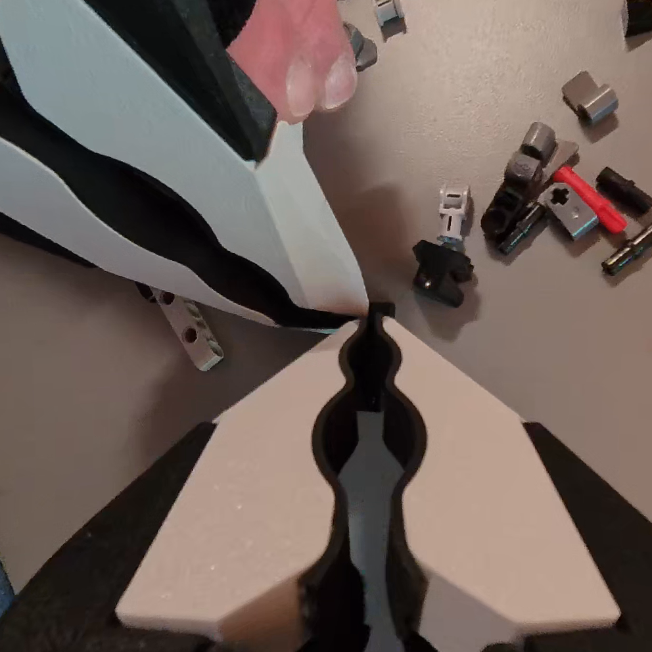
What is the distance between the camera and the surface at (46, 21)? I need it in cm. Round it. Leave out the unit.
8
Check which of the surface at (461, 634) and the surface at (385, 175) is farther from the camera.
surface at (385, 175)
the surface at (230, 52) vs the surface at (479, 353), which is further away
surface at (479, 353)
From the camera, how far is the surface at (609, 628)? I need it in cm. Round it. Leave out the unit.
6
Give me the range from the camera to the surface at (391, 152). I need it in cm. Round it. Leave out the unit.
17
How much distance lies between the surface at (609, 628) and the surface at (230, 52), point to point? I need it in cm. Round it. Leave out the unit.
11
